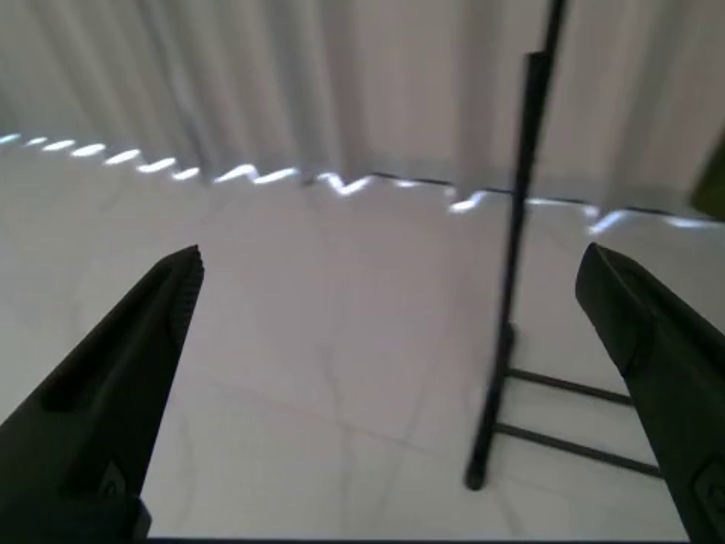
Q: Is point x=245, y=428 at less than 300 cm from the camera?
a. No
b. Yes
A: b
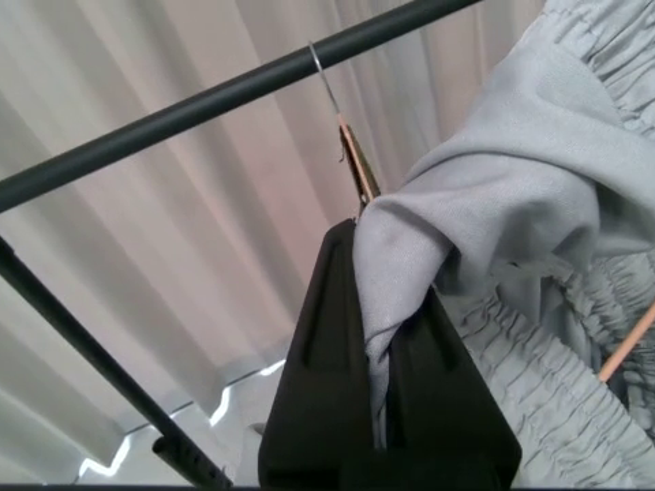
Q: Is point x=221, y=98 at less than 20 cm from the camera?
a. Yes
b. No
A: b
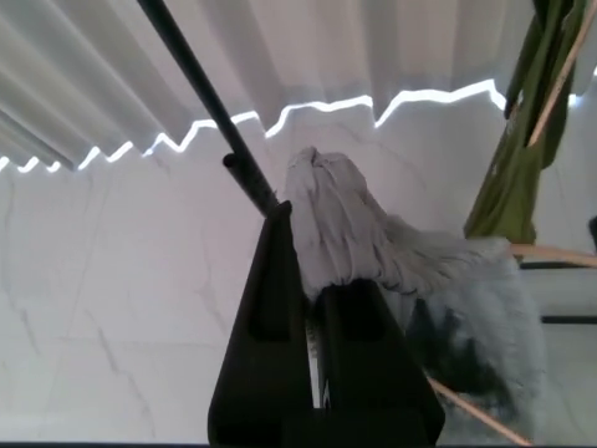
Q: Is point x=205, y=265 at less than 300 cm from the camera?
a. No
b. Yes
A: b
